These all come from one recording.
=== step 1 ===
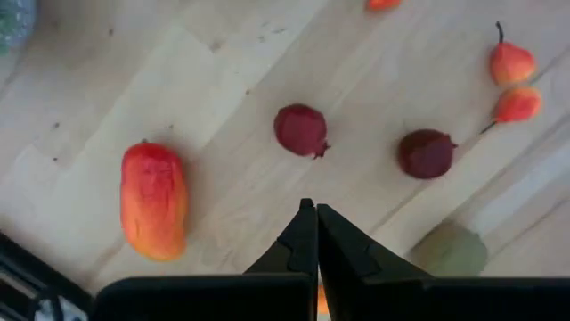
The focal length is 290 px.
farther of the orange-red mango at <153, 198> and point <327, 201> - point <327, 201>
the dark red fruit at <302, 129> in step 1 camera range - 244 mm
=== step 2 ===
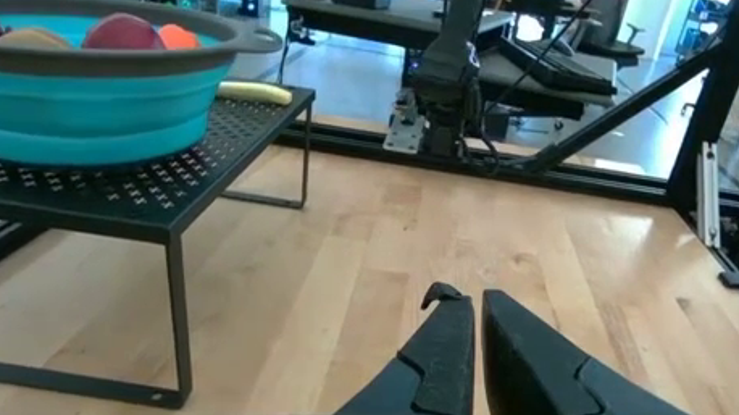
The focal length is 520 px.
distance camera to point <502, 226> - 618 mm
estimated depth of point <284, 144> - 783 mm
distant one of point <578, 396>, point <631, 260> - point <631, 260>
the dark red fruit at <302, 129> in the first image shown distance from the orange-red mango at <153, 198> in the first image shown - 147 mm
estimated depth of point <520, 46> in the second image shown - 1234 mm
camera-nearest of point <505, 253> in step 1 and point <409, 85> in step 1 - point <409, 85> in step 1
